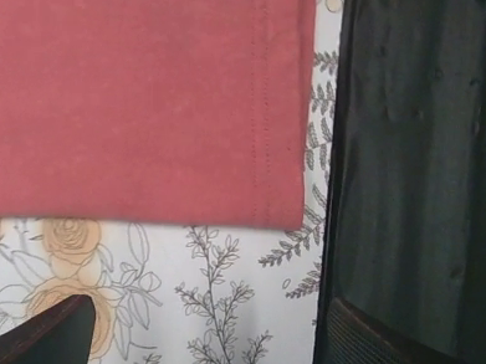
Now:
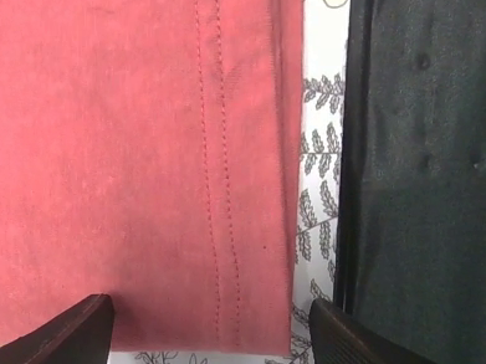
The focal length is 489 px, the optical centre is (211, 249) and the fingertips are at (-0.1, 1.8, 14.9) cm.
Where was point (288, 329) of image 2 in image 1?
[300, 213]
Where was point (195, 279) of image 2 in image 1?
[239, 172]
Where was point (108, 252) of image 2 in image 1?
[179, 151]
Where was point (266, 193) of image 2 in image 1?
[290, 115]
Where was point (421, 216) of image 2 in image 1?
[383, 147]
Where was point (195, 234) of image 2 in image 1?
[242, 140]
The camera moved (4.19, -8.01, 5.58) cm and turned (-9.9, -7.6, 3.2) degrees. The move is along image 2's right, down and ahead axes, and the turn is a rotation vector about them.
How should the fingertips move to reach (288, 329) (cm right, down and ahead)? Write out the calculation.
Match in image 1: (300, 213)
Lens distortion: small
With the camera's turn undone = (300, 213) rotated by (9.9, 7.6, -3.2) degrees = (368, 116)
Disparity in y = 116 - 329 = -213 px
Pixels from centre = 116 - 249 = -133 px
Depth = (focal length × move down - pixels from centre × move ahead) / disparity = (489 × (-8.01) - (-133) × 5.58) / (-213) = (-3916.89 - (-742.14)) / (-213) = -3174.75 / (-213) = 14.9 cm
Right of the camera = (x - centre x) × depth / focal length = (288 - 211) × 14.9 / 489 = 2.3 cm
Down from the camera = (y - centre y) × depth / focal length = (329 - 249) × 14.9 / 489 = 2.4 cm
Offset = (right, down, depth) - fingertips = (2.3, 2.4, 14.9) - (-0.1, 1.8, 14.9) = (2.4, 0.6, 0.0) cm
Would closing now pinch that exact spot? maybe
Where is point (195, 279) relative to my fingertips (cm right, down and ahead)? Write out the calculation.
Match in image 1: (239, 172)
Lens distortion: small
With the camera's turn undone = (239, 172) rotated by (9.9, 7.6, -3.2) degrees = (301, 76)
Disparity in y = 76 - 279 = -203 px
Pixels from centre = 76 - 249 = -173 px
Depth = (focal length × move down - pixels from centre × move ahead) / disparity = (489 × (-8.01) - (-173) × 5.58) / (-203) = (-3916.89 - (-965.34)) / (-203) = -2951.55 / (-203) = 14.5 cm
Right of the camera = (x - centre x) × depth / focal length = (195 - 211) × 14.5 / 489 = -0.5 cm
Down from the camera = (y - centre y) × depth / focal length = (279 - 249) × 14.5 / 489 = 0.9 cm
Offset = (right, down, depth) - fingertips = (-0.5, 0.9, 14.5) - (-0.1, 1.8, 14.9) = (-0.4, -0.9, -0.4) cm
Would closing now pinch that exact spot? yes
